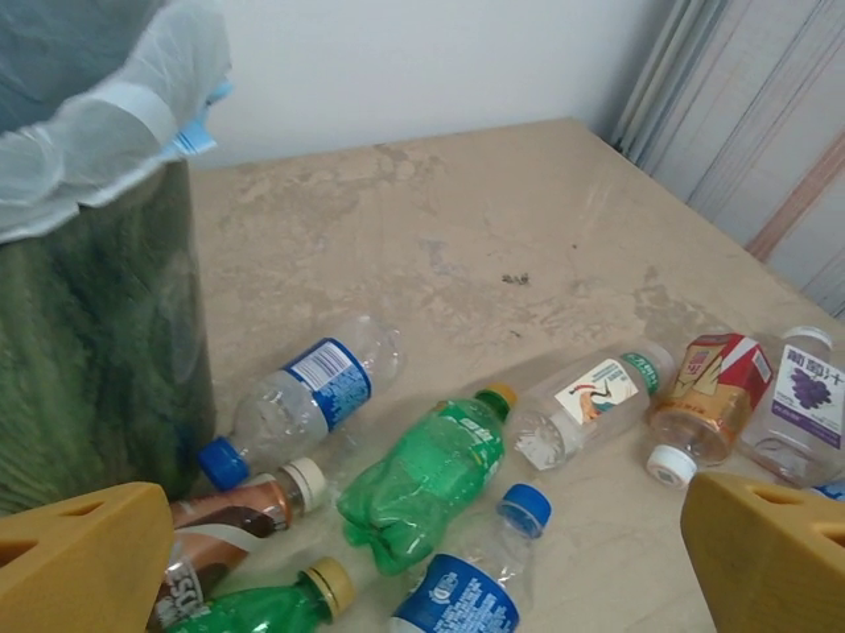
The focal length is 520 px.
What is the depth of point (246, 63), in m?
0.519
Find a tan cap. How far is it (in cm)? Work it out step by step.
Pixel: (326, 572)
Edges: (318, 560), (347, 607)
Span in pixels = √((347 - 318)² + (607 - 560)²) = 55 px
Physical span ≈ 2.9 cm
Distance = focal length · physical span / span in pixels = 520 · 2.9 / 55 = 27.4 cm
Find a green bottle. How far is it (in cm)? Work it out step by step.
Pixel: (400, 504)
Edges: (401, 437), (469, 504)
Span in pixels = √((469 - 401)² + (504 - 437)²) = 95 px
Physical span ≈ 5.7 cm
Distance = focal length · physical span / span in pixels = 520 · 5.7 / 95 = 31.2 cm
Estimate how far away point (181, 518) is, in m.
0.266
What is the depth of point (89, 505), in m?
0.082
